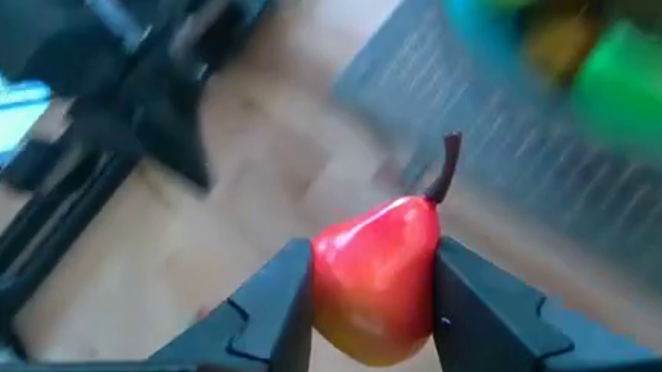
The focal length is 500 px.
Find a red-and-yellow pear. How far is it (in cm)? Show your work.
Position in the image: (375, 285)
Opposite edges: (317, 235), (436, 252)
Apparent span = √((436 - 317)² + (252 - 235)²) = 120 px
Actual span ≈ 2.5 cm
Depth = focal length × actual span / apparent span = 500 × 2.5 / 120 = 10.4 cm
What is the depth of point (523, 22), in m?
0.179
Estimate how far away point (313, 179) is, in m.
0.405
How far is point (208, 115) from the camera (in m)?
0.476
